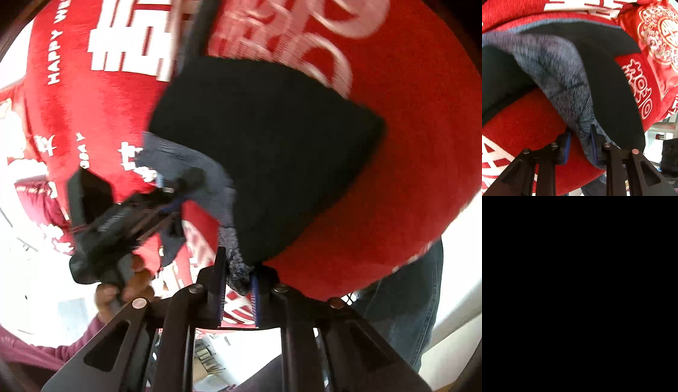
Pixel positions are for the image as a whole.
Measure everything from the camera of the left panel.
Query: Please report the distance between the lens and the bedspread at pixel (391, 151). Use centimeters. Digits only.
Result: 8.2
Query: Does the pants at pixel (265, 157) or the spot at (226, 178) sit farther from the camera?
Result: spot at (226, 178)
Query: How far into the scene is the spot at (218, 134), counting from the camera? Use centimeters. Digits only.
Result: 15.2
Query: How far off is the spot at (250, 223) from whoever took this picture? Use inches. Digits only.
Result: 5.4
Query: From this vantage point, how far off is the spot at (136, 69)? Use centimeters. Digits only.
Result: 29.5
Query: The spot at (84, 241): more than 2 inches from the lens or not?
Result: yes
